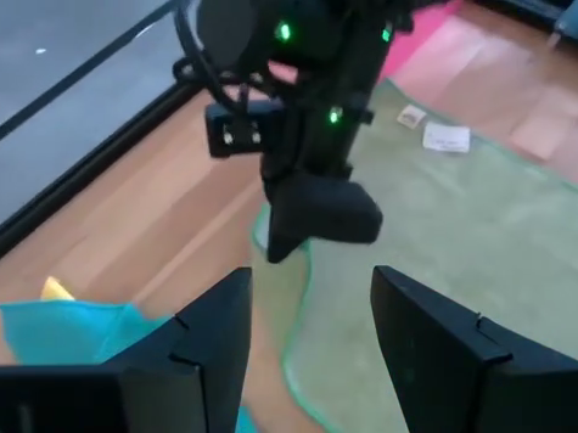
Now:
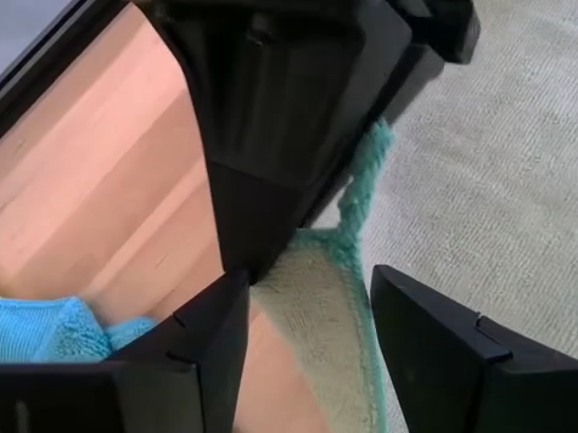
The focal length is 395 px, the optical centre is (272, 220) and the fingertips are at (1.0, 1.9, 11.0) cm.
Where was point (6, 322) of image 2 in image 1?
[84, 318]
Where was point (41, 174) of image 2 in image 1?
[104, 224]
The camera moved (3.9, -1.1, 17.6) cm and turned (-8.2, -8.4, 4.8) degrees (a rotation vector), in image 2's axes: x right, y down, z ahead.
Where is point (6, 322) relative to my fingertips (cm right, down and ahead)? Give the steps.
Match in image 1: (84, 318)
Lens distortion: small
Without the rotation = (84, 318) rotated by (8.2, 8.4, -4.8) degrees = (160, 268)
Parallax in x = 160 - 6 = 154 px
Pixels from centre = 160 - 272 = -112 px
Depth = (focal length × move right - pixels from centre × move ahead) / parallax = (395 × 3.9 - (-112) × 17.6) / 154 = (1540.5 - (-1971.2)) / 154 = 3511.7 / 154 = 22.8 cm
Right of the camera ≈ -15.6 cm
Down from the camera ≈ 6.0 cm
Offset = (right, down, depth) - fingertips = (-15.6, 6.0, 22.8) - (1.0, 1.9, 11.0) = (-16.6, 4.1, 11.8) cm
If I closed now, would that point be between the fingertips? no
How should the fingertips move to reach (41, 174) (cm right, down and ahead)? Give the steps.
Match in image 1: (104, 224)
Lens distortion: small
Without the rotation = (104, 224) rotated by (8.2, 8.4, -4.8) degrees = (167, 179)
Parallax in x = 167 - 41 = 126 px
Pixels from centre = 167 - 272 = -105 px
Depth = (focal length × move right - pixels from centre × move ahead) / parallax = (395 × 3.9 - (-105) × 17.6) / 126 = (1540.5 - (-1848)) / 126 = 3388.5 / 126 = 26.9 cm
Right of the camera ≈ -15.9 cm
Down from the camera ≈ -3.2 cm
Offset = (right, down, depth) - fingertips = (-15.9, -3.2, 26.9) - (1.0, 1.9, 11.0) = (-16.9, -5.1, 15.9) cm
If I closed now, would that point be between the fingertips? no
